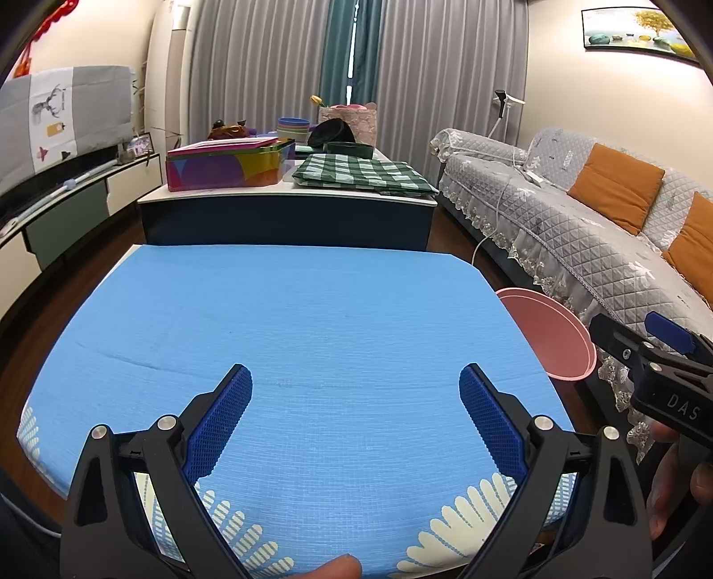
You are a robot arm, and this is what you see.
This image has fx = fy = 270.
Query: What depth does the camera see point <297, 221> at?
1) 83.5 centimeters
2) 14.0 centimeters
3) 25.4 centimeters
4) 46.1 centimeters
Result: 4
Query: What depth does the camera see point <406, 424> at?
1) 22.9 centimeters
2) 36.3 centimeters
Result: 1
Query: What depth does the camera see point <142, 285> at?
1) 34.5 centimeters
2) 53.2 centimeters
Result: 1
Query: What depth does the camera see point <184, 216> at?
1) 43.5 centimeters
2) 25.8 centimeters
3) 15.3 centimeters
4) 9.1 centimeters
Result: 1
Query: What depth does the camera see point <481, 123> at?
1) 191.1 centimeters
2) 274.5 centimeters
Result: 1
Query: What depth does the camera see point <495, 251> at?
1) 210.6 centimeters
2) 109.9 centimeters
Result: 2
